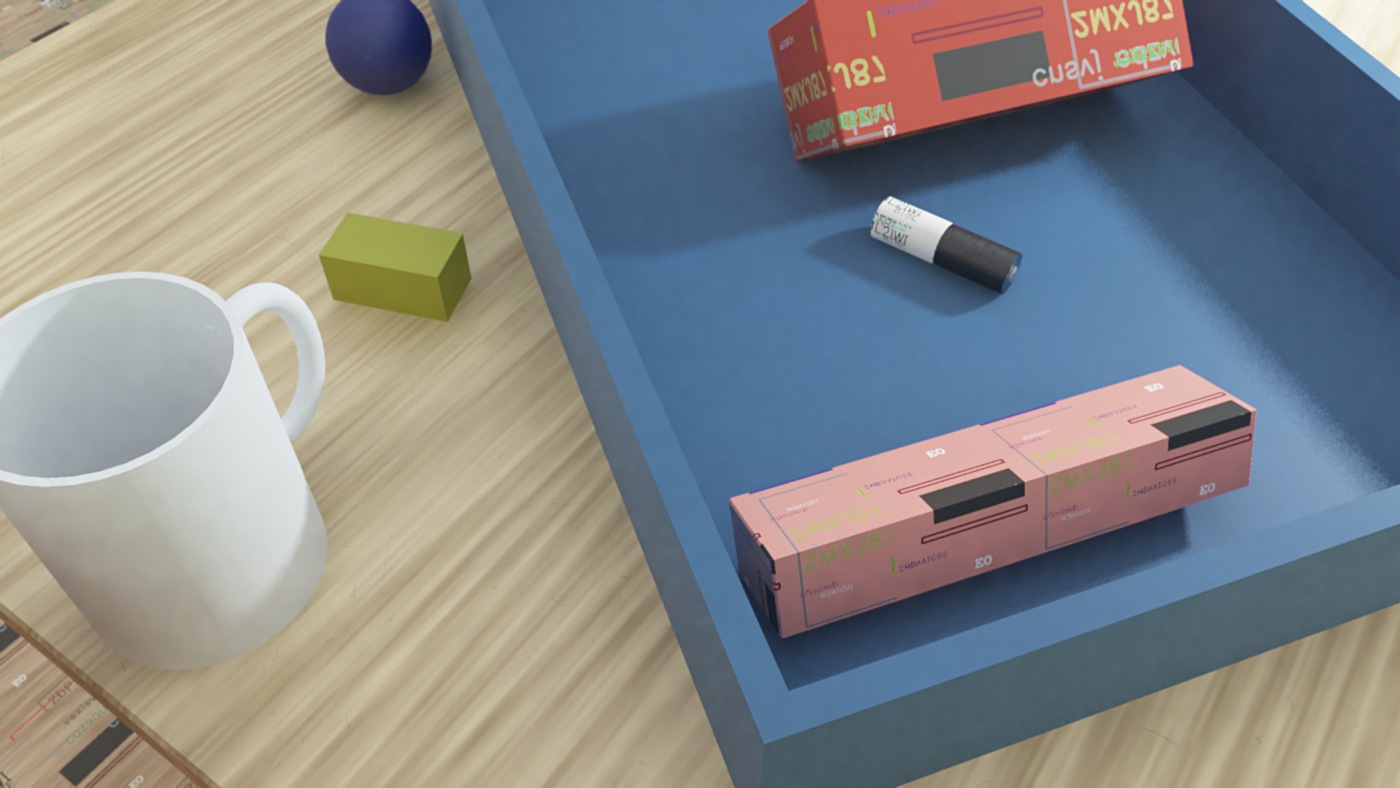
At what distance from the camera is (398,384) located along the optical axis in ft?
1.728

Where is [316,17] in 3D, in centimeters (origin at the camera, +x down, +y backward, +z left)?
(-22.8, -71.7, 23.2)

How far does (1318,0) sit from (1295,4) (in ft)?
0.560

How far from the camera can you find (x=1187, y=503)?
460mm

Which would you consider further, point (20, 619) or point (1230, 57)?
point (1230, 57)

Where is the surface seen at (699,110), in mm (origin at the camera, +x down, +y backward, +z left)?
(-156, -653, 0)

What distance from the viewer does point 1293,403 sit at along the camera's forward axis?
51.7cm

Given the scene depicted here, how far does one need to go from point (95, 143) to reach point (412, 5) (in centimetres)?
18.6

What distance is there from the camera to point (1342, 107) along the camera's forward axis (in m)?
0.572

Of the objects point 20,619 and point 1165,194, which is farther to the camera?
point 1165,194

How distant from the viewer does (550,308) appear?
0.549 metres

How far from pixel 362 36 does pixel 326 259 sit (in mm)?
151

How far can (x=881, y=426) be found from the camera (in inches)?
20.00

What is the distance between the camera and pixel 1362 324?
21.57 inches

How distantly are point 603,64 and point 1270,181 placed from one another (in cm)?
36.6

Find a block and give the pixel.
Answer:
(396, 266)

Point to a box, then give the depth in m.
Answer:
[987,496], 0.426 m

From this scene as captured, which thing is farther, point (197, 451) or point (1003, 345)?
point (1003, 345)

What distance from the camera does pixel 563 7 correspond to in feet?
2.359
